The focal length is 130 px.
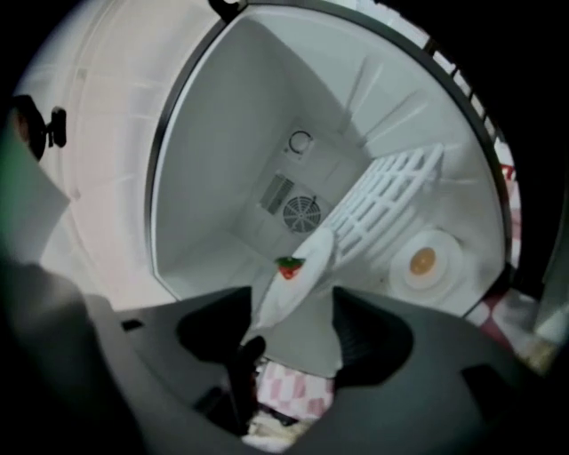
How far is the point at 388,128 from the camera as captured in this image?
4.12 inches

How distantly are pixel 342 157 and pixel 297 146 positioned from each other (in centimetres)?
9.2

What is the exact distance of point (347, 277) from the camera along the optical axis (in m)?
0.319

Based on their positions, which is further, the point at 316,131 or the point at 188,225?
the point at 316,131

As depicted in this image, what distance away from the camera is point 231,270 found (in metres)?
0.272

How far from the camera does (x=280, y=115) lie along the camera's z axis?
0.600ft

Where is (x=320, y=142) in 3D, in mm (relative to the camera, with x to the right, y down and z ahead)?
(64, -159, 231)

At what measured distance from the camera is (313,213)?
27.3 cm

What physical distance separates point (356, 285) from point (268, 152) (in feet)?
1.258

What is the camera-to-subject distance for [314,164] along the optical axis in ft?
0.817

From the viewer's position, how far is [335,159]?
0.775 feet

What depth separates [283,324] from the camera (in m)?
0.243

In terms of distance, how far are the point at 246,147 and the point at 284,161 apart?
0.096 metres

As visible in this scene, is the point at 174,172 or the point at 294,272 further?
the point at 294,272

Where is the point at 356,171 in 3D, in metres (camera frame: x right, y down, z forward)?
(0.134, -0.106, 0.235)

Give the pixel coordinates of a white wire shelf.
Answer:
(391,196)

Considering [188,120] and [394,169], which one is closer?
[188,120]

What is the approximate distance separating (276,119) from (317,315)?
17.08 inches
